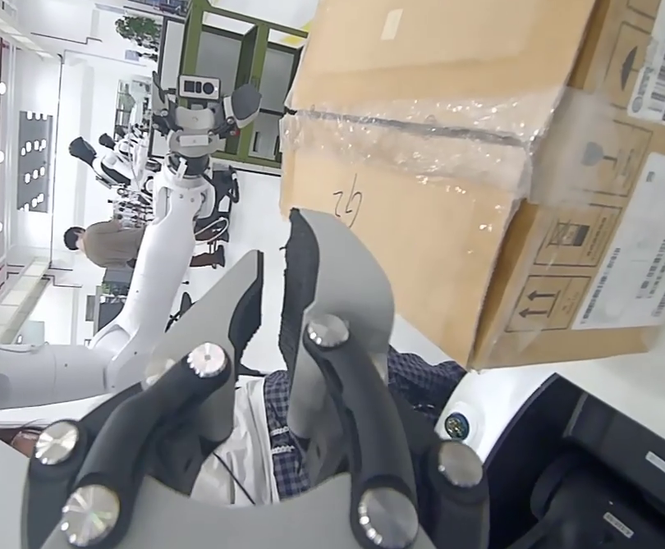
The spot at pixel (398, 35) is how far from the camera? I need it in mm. Around 274 millimeters
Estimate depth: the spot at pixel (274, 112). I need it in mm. Around 1963 millimeters
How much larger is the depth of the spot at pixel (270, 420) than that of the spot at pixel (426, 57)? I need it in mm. Around 685 millimeters
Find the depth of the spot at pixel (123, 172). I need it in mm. Around 2961 millimeters
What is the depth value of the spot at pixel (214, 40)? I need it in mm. Around 1671 millimeters
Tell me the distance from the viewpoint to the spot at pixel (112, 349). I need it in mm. Around 548 millimeters
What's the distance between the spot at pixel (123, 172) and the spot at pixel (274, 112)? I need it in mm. Around 1760 millimeters
